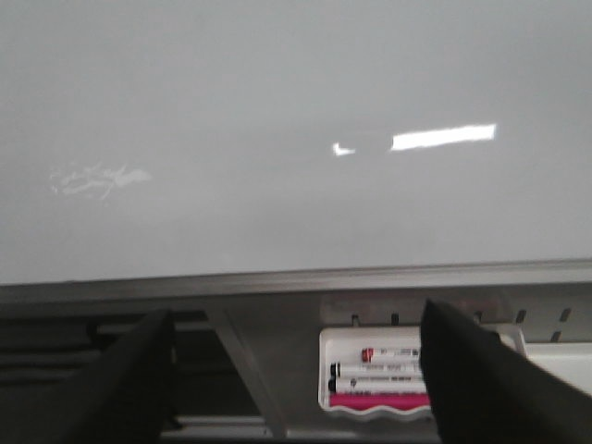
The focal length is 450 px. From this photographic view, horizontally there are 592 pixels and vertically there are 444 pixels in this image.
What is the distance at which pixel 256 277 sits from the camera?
368 millimetres

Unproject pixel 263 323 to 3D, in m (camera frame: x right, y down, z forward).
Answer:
(-0.038, 0.116, 0.476)

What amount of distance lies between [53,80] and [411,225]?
30.5cm

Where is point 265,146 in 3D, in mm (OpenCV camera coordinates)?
(-27, -51, 349)

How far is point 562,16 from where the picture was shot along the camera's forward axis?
30.5cm

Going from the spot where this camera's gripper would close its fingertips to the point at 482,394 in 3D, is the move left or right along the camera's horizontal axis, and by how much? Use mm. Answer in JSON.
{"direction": "right", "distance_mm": 33}

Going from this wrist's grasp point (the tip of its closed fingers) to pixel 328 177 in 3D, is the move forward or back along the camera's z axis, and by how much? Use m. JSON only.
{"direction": "forward", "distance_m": 0.228}

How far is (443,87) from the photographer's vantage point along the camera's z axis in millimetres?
323

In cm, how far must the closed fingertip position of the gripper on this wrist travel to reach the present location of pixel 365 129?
24.2

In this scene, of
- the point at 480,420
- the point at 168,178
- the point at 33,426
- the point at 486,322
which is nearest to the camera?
the point at 33,426

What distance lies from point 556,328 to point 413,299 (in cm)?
18.7

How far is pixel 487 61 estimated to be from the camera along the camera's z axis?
0.316 metres

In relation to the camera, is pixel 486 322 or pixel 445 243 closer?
pixel 445 243

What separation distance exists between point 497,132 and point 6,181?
15.52 inches

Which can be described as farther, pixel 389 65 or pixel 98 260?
pixel 98 260

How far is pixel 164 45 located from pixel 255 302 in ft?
0.715

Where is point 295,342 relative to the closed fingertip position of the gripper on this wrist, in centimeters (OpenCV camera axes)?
(-0.5, 11.3, 38.7)

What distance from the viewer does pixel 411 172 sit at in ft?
1.102

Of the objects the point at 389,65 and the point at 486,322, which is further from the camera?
the point at 486,322

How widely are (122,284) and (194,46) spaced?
0.669ft

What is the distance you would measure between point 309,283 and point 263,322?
13.6 centimetres

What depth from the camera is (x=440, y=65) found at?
0.321 meters

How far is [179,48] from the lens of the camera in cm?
34.6

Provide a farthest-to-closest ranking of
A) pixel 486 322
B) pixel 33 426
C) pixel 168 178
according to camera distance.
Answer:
pixel 486 322 > pixel 168 178 > pixel 33 426

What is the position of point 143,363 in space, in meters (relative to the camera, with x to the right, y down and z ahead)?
(-0.032, 0.031, 0.093)

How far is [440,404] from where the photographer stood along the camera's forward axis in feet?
0.345

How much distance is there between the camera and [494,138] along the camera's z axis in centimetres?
32.4
